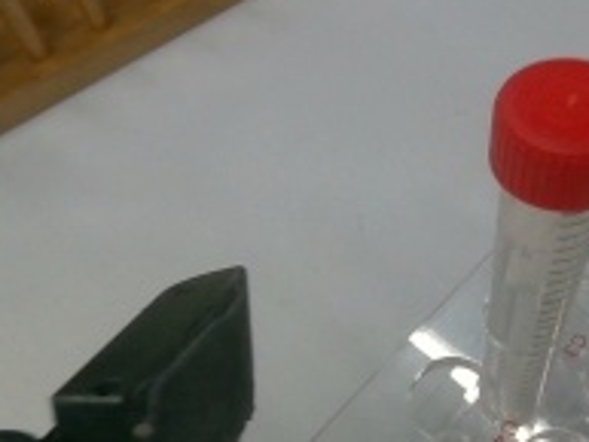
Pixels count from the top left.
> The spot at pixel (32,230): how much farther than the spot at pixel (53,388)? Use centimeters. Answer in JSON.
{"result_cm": 4.6}
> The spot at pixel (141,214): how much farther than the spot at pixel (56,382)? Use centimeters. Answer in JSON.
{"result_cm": 4.2}
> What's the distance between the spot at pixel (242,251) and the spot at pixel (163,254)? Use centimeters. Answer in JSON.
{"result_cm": 2.9}
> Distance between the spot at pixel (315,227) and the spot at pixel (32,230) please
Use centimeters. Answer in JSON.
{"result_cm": 10.6}
